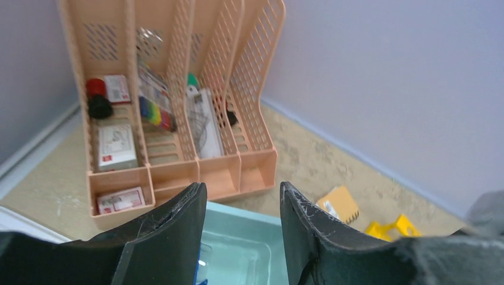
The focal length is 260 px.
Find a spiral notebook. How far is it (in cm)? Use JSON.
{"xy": [338, 204], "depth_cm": 61.0}
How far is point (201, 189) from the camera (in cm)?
12.9
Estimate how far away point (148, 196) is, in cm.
41.6
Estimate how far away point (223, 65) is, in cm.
49.6
